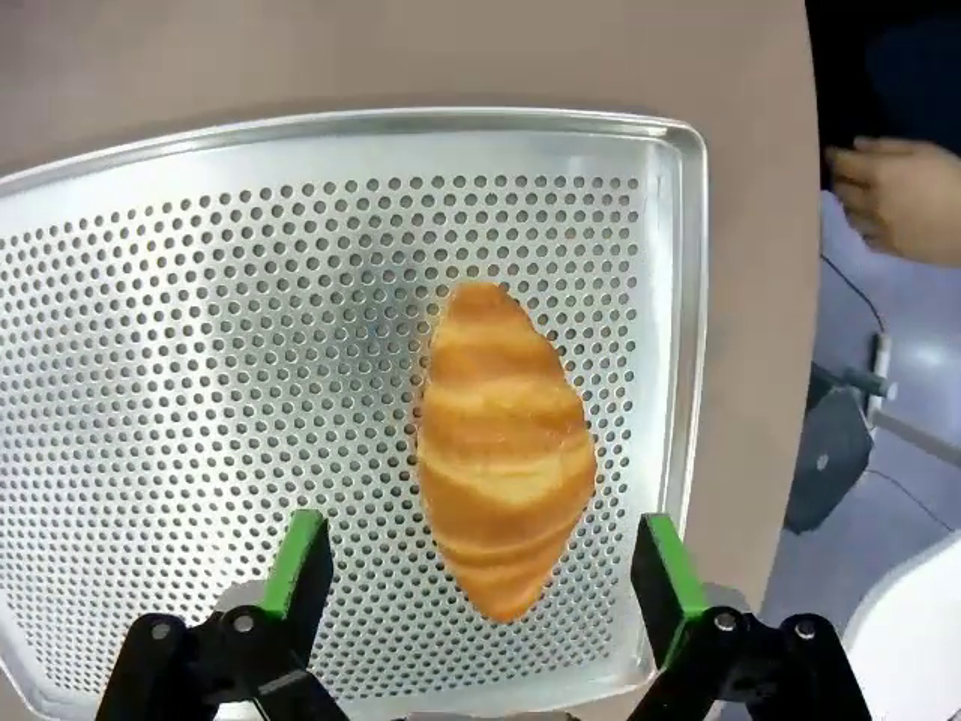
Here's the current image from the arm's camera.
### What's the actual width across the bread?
Approx. 6.4 centimetres

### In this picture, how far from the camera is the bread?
Approx. 18.0 centimetres

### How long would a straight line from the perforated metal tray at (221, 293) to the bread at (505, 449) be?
Approx. 12.3 centimetres

